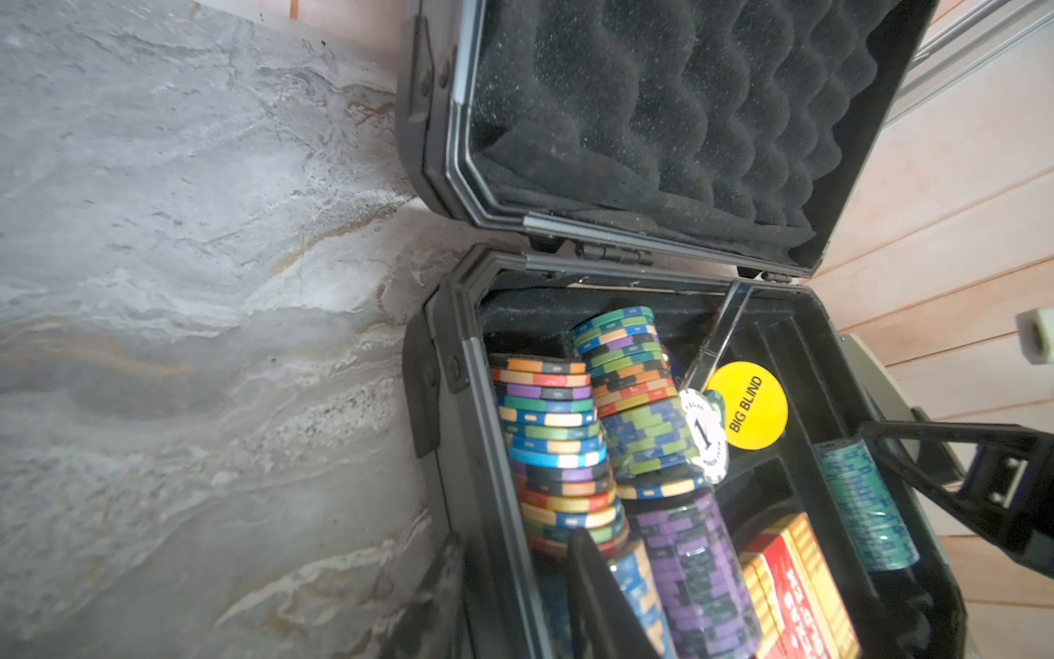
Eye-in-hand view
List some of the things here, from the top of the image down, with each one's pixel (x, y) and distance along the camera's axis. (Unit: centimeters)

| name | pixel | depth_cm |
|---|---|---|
| colorful poker chip | [520, 363] | 11.1 |
| colorful poker chip | [509, 377] | 11.1 |
| colorful poker chip | [559, 394] | 10.9 |
| yellow big blind button | [756, 404] | 19.8 |
| colorful poker chip | [506, 413] | 10.8 |
| colorful poker chip | [532, 431] | 10.6 |
| colorful poker chip | [524, 444] | 10.6 |
| colorful poker chip | [590, 458] | 10.7 |
| colorful poker chip | [595, 472] | 10.7 |
| colorful poker chip | [675, 481] | 12.5 |
| colorful poker chip | [586, 488] | 10.4 |
| colorful poker chip | [604, 500] | 10.6 |
| green poker chip stack | [879, 535] | 22.3 |
| purple poker chip stack | [705, 597] | 11.5 |

